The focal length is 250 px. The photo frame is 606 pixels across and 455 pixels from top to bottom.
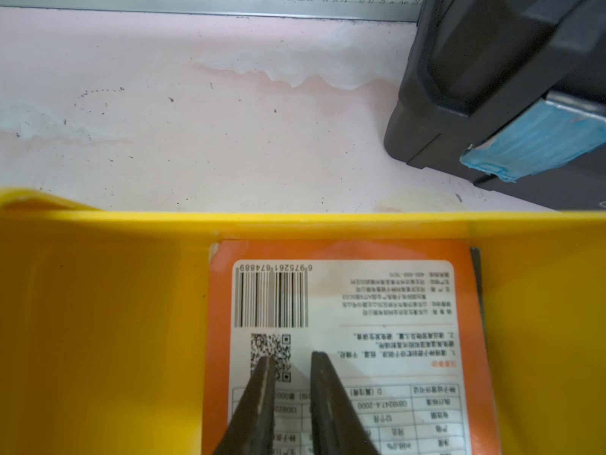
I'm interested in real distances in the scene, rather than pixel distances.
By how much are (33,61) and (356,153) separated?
0.40m

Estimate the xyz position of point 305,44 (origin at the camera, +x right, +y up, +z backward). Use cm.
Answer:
(0.3, 19.8, -29.3)

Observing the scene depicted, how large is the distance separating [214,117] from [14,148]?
23.6 cm

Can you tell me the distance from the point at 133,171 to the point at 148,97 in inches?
3.30

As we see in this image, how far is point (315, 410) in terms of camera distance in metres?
0.08

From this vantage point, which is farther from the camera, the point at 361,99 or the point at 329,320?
the point at 361,99

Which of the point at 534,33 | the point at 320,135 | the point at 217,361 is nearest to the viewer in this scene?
the point at 217,361

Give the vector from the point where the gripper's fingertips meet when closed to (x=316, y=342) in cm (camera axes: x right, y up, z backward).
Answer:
(0.9, 0.8, -0.4)

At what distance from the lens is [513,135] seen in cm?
15.9

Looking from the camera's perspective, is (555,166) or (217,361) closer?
(217,361)

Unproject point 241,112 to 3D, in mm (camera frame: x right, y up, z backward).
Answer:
(-70, 121, -282)

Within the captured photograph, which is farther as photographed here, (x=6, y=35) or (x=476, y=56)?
(x=6, y=35)

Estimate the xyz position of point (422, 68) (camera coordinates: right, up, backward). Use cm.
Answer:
(7.5, 9.4, -16.3)

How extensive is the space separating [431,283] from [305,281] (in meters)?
0.05

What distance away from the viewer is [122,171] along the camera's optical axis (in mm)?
273

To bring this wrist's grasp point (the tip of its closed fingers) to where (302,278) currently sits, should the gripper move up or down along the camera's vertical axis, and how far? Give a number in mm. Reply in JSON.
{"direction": "up", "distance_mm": 30}

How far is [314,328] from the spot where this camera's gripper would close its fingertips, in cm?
1.5

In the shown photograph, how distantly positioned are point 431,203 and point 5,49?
53.2cm

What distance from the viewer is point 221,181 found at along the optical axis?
273mm

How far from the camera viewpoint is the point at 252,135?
0.28 meters

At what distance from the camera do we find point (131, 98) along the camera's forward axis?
284mm

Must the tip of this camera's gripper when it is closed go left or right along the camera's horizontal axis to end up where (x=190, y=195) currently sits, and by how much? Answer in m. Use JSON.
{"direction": "left", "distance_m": 0.119}

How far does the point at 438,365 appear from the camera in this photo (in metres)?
0.10

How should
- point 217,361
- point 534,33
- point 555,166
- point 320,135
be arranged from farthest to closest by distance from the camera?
point 320,135 > point 555,166 > point 534,33 > point 217,361

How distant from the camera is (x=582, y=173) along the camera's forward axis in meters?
0.17

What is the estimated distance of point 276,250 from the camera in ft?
0.34

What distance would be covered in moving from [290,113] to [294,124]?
0.044ft
